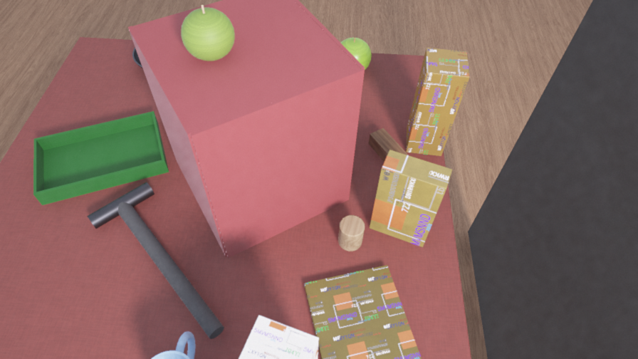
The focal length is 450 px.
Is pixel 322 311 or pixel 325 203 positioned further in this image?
pixel 325 203

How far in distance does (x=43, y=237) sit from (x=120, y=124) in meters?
0.255

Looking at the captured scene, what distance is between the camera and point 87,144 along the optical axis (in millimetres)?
886

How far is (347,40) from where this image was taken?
38.86 inches

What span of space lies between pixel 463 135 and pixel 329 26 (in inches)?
38.80

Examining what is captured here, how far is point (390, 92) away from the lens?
996 mm

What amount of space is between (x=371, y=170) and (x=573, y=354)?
0.578 metres

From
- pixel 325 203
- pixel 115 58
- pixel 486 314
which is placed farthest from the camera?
pixel 486 314

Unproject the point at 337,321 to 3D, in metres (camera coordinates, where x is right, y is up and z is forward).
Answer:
(0.027, -0.210, 0.672)

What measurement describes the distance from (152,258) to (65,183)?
25.1 cm

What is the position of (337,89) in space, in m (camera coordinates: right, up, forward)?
(0.023, 0.116, 0.585)

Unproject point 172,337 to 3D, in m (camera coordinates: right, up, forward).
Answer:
(-0.215, -0.231, 0.666)

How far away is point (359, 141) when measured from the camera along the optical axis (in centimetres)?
90.6

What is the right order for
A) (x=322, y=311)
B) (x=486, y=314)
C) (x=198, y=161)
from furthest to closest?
(x=486, y=314) → (x=322, y=311) → (x=198, y=161)

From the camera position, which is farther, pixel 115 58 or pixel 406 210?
pixel 115 58

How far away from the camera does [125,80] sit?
100.4 cm

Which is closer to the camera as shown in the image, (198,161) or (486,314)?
(198,161)

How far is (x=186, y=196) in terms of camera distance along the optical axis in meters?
0.818

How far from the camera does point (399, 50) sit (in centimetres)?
235.8

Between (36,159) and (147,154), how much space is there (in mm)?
190

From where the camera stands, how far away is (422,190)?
0.653 m

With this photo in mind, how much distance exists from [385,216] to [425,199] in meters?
0.092

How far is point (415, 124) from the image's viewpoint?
2.716 feet
